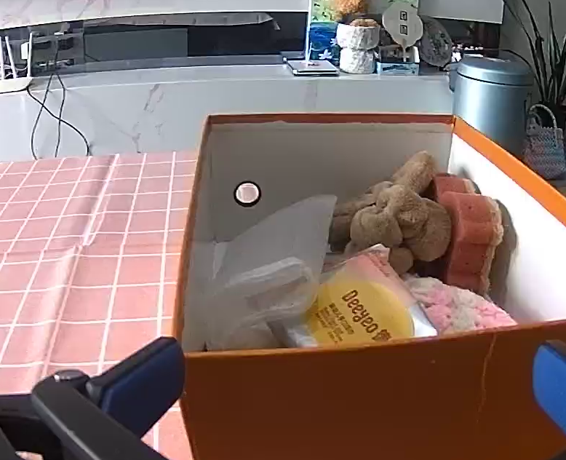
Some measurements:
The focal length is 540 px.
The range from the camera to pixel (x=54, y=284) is 40.2cm.
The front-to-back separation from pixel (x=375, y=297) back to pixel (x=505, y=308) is 9.2cm.
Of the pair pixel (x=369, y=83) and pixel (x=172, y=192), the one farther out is pixel (x=369, y=83).
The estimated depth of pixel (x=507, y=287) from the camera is 35.4cm.
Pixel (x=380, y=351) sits 17.0cm from the camera.
